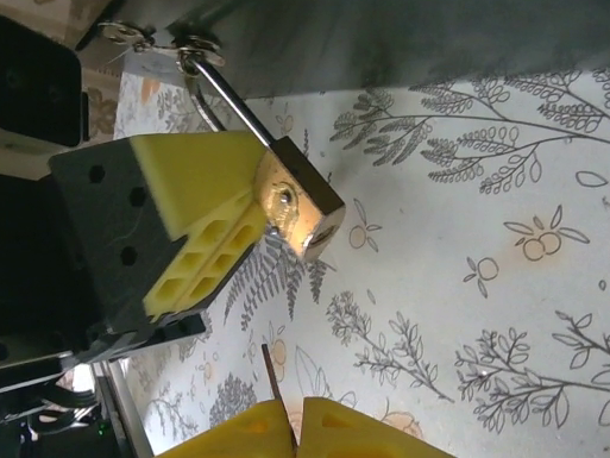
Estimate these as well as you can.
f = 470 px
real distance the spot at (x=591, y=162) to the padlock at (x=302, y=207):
66mm
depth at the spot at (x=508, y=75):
119mm
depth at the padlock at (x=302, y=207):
123mm
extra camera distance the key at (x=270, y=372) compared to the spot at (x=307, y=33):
66mm
